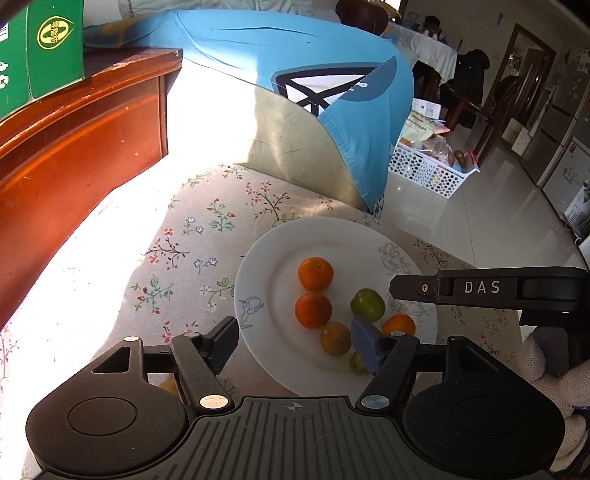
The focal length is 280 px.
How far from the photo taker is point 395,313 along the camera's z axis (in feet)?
0.857

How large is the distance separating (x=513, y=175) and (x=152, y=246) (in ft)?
9.417

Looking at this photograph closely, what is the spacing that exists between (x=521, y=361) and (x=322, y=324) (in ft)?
0.950

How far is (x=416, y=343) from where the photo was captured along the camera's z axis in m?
0.093

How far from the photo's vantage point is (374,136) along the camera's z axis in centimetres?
27.9

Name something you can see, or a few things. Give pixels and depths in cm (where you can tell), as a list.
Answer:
- red-brown wooden cabinet (74,155): 20.8 cm
- green box (41,48)
- blue cushion (295,92): 27.0 cm
- green fruit (368,305): 23.3 cm
- white plate (258,295): 23.9 cm

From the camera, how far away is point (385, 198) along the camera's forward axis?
1.051 meters

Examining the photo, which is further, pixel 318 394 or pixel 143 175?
pixel 143 175

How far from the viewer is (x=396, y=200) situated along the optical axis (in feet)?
3.468

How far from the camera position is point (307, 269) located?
249 mm

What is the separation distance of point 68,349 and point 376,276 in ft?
1.037

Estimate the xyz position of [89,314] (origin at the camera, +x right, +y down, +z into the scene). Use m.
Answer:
(-0.192, 0.055, 0.199)

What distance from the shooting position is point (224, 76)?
281 mm

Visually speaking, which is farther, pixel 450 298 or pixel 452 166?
pixel 452 166

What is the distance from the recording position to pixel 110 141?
0.830 feet

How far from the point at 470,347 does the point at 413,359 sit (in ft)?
0.079

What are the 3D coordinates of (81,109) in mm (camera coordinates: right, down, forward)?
(-217, -148, 185)

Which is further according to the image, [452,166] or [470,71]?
[470,71]
